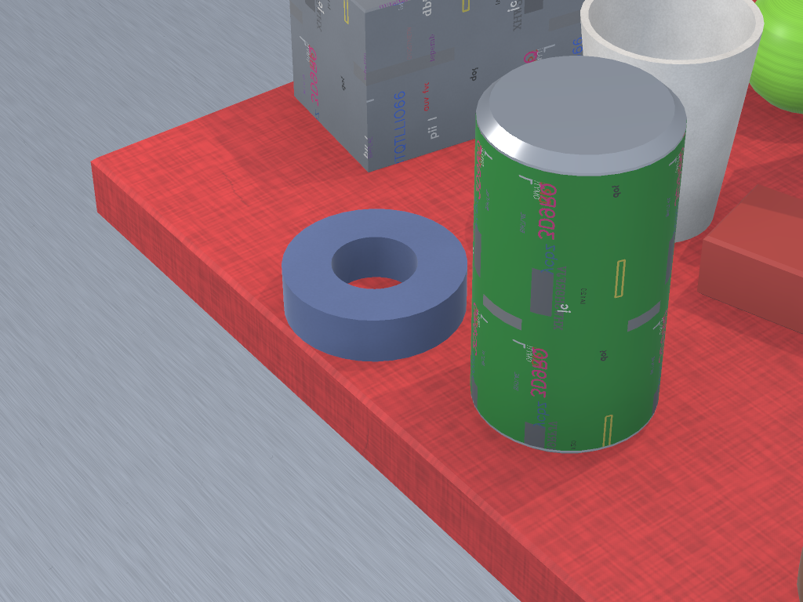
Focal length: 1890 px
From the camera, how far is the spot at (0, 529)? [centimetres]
around 178.7 centimetres
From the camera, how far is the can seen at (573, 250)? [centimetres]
around 58.6 centimetres
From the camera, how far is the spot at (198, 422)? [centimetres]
around 190.4 centimetres
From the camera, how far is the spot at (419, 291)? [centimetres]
around 68.4 centimetres
